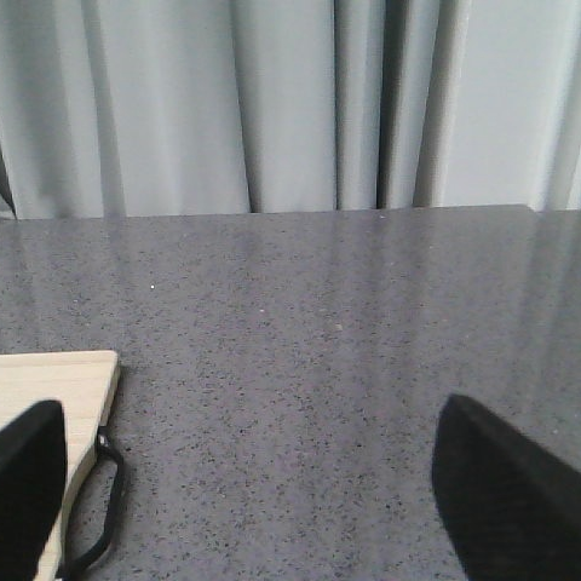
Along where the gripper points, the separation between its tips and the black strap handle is 0.150 m.
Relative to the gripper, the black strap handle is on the left.
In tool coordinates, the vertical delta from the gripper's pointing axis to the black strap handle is 0.161 m down.
